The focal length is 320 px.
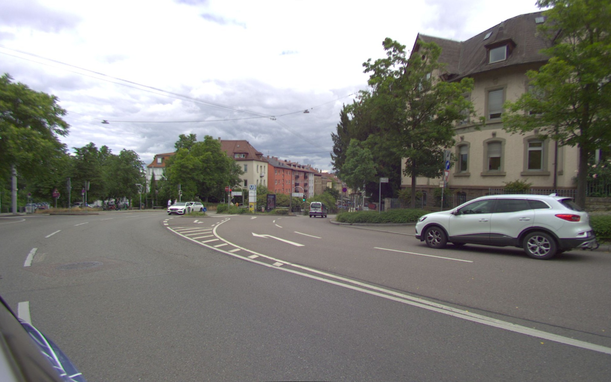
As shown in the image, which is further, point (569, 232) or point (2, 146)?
point (2, 146)

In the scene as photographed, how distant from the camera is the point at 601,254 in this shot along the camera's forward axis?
705cm

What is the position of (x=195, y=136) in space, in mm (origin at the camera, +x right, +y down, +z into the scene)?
(-22693, -11160, 68725)

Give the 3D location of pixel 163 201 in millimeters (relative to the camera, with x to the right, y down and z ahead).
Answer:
(-28902, 2291, 67016)

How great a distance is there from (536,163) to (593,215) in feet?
72.7

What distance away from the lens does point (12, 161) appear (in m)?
24.5

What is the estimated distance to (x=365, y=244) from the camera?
1097 cm

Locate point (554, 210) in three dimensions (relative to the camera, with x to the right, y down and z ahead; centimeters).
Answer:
(609, 48, 761)

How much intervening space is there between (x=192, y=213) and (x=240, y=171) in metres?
33.1

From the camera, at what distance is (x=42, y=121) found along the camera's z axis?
23548 mm

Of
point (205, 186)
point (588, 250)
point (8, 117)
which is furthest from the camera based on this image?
point (205, 186)

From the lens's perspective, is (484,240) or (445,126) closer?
(484,240)

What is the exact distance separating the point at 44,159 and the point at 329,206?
46979 millimetres

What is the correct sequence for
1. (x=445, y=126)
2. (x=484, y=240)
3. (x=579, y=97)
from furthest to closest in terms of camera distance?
(x=445, y=126), (x=579, y=97), (x=484, y=240)

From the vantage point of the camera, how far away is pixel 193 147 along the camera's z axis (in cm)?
6744

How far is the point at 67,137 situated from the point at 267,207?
24.7 meters

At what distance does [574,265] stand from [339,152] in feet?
94.4

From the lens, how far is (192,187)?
5038 cm

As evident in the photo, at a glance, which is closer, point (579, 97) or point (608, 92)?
point (608, 92)

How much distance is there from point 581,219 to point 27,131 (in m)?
33.0

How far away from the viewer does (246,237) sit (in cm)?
1327

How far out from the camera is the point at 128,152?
1938 inches

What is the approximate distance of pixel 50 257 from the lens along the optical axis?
822 cm
